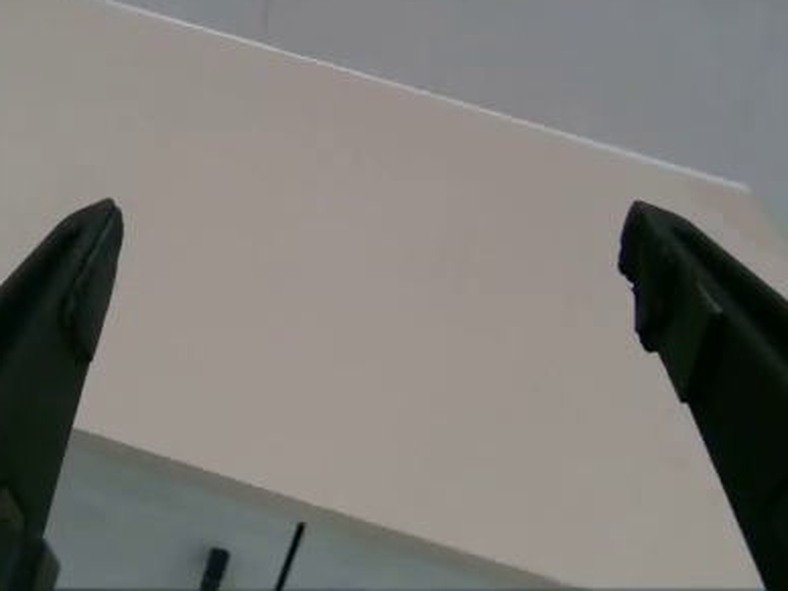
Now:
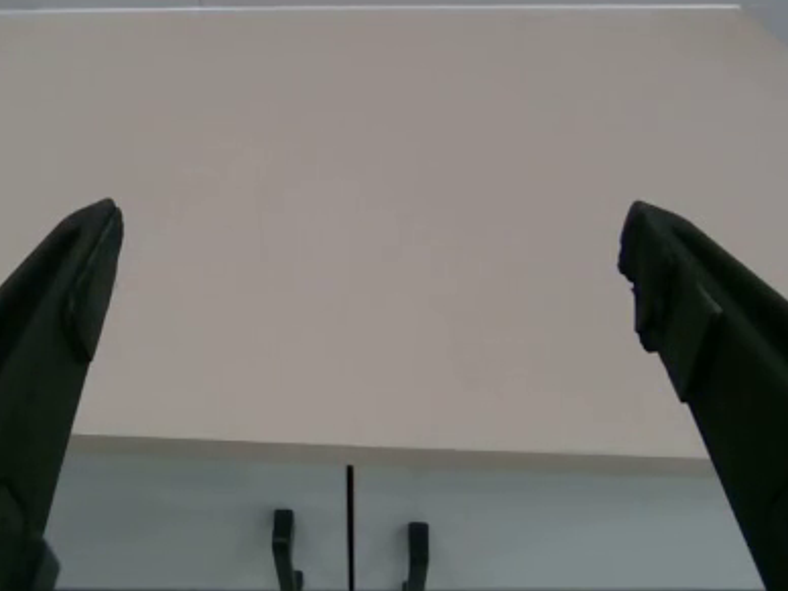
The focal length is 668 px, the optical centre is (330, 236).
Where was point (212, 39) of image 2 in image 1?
[264, 75]
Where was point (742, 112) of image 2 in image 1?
hidden
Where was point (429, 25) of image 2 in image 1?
[468, 121]
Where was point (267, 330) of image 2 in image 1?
[256, 368]
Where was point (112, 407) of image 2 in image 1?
[89, 402]
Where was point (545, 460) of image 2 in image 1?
[492, 568]
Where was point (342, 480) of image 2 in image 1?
[289, 535]
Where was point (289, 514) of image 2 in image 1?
[225, 556]
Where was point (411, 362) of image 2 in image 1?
[386, 437]
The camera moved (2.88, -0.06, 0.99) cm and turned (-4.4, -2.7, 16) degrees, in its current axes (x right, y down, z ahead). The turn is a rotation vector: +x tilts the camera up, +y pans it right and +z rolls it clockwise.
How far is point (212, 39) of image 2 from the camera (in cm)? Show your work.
Same point in image 1: (264, 75)
Lens distortion: small
Without the rotation = (264, 75) rotated by (4.4, 2.7, -16) degrees = (245, 42)
Parallax in x = 245 - 212 = 33 px
Pixels from centre = 245 - 330 = -85 px
Depth = (focal length * move right - pixels from centre * move ahead) / parallax = (668 * 2.88 - (-85) * 0.99) / 33 = (1923.84 - (-84.15)) / 33 = 2007.99 / 33 = 60.8 cm
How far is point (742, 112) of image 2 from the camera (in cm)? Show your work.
Same point in image 1: hidden, so can't triangulate
Depth by eye: about 51.3 cm
